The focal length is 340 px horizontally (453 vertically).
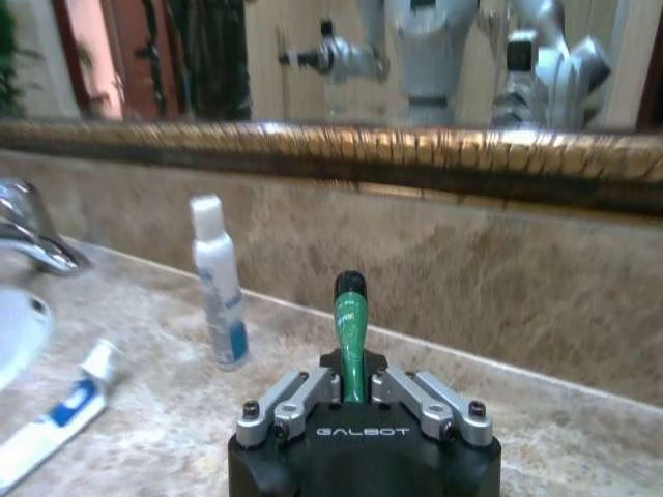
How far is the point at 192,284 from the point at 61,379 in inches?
7.16

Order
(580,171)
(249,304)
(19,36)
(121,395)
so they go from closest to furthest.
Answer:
(580,171), (121,395), (249,304), (19,36)

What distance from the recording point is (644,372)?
0.963ft

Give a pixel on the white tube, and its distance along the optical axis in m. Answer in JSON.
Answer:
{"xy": [55, 413], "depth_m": 0.327}

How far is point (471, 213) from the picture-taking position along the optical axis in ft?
1.063

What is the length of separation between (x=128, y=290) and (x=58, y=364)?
0.135 metres

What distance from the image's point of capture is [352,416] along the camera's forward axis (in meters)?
0.134

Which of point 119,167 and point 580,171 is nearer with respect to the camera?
point 580,171

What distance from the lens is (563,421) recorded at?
0.294 metres

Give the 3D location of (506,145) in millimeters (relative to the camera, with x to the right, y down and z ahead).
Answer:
(145, -69, 283)

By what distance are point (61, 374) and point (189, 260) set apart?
19.7cm

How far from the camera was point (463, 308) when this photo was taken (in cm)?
35.3

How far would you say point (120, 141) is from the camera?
507 millimetres

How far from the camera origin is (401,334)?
0.394 metres

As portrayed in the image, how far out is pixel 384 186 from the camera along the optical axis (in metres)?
0.356

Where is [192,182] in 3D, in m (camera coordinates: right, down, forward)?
(-0.204, -0.078, 0.483)

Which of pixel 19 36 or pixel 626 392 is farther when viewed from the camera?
pixel 19 36

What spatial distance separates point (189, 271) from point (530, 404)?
482 millimetres
